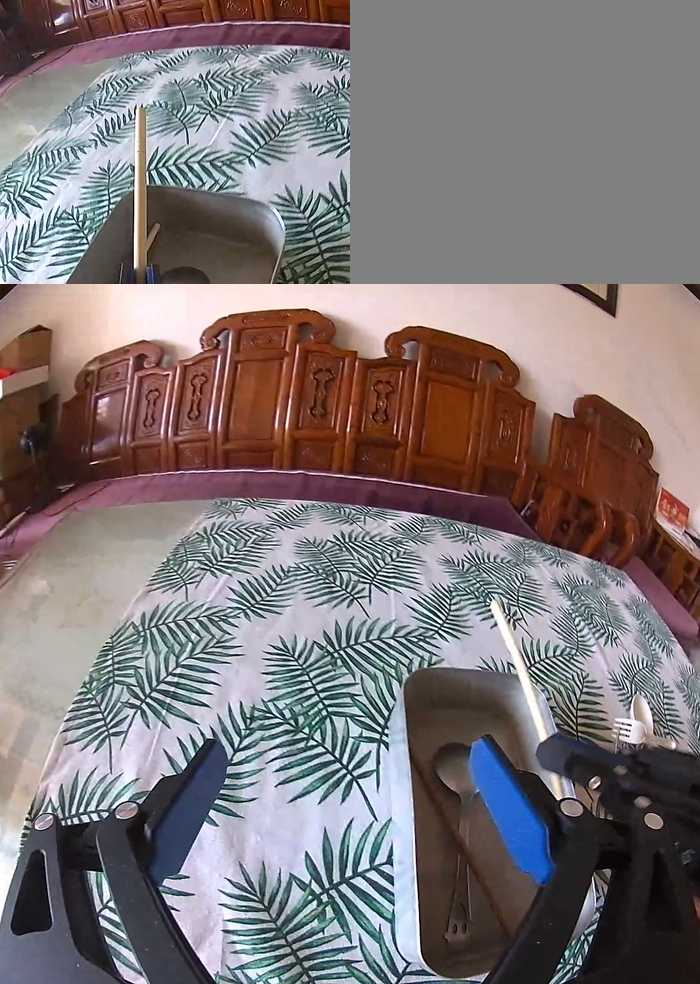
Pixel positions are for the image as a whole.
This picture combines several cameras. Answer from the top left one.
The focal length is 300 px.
Q: What depth does the camera see the metal tray @ (189, 223) at?
A: 22.6 centimeters.
Q: How far away does the spot at (120, 118) sit from the point where this was shot?
A: 43.3 centimeters.
Q: I want to know how far the chopstick @ (140, 175) is from the camera.
A: 14.3 centimeters.
Q: What distance is the spot at (132, 226) from the camera at?
A: 21.9 centimeters.
Q: The spot at (220, 112) or the spot at (217, 188), farther from camera?
A: The spot at (220, 112).
